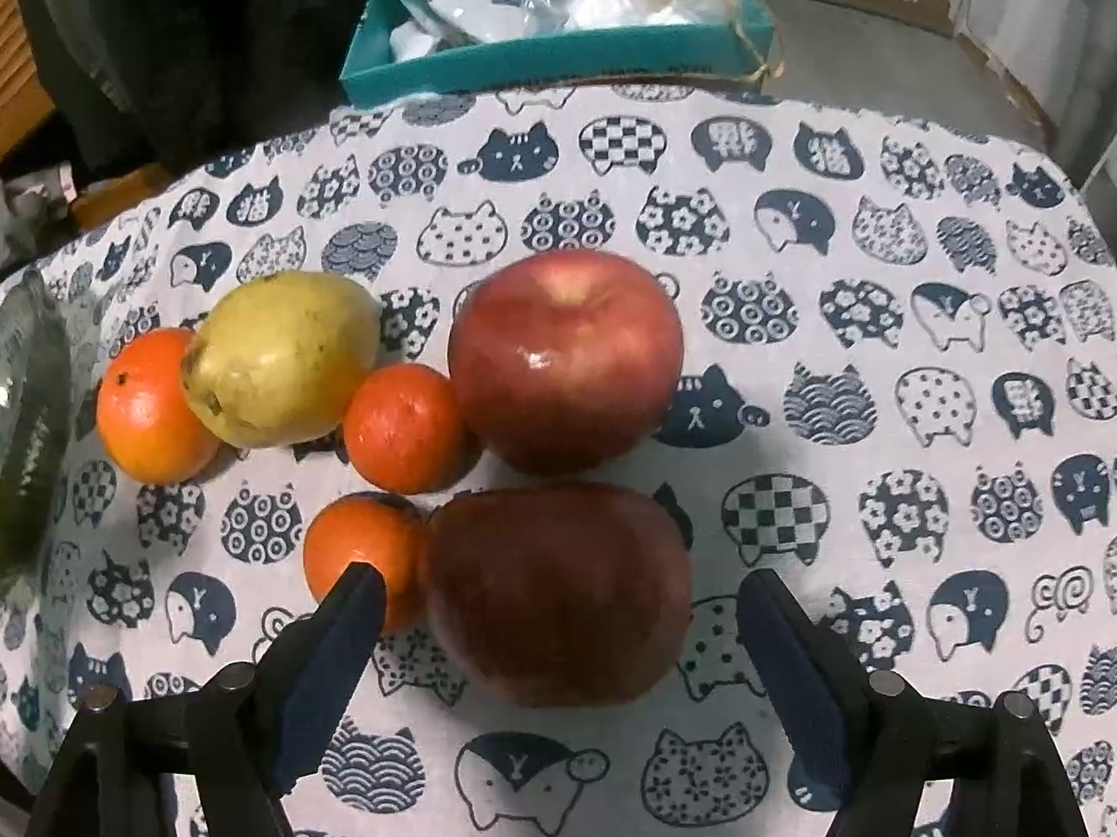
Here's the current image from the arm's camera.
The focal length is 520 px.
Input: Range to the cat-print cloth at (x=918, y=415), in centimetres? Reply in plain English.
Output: The cat-print cloth at (x=918, y=415) has a depth from the camera of 17.5 cm.
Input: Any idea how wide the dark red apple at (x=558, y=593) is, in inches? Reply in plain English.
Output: The dark red apple at (x=558, y=593) is approximately 2.6 in in width.
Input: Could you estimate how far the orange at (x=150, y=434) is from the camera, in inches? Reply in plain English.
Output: Along the camera's viewing axis, the orange at (x=150, y=434) is 6.1 in out.
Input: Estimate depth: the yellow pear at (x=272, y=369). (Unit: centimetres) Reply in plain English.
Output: The yellow pear at (x=272, y=369) lies at roughly 14.2 cm from the camera.
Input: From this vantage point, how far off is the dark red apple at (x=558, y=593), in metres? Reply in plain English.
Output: Along the camera's viewing axis, the dark red apple at (x=558, y=593) is 0.112 m out.
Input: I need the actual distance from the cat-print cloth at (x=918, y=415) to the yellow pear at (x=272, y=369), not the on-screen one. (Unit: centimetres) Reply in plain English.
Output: The cat-print cloth at (x=918, y=415) and the yellow pear at (x=272, y=369) sit about 23.7 cm from each other.
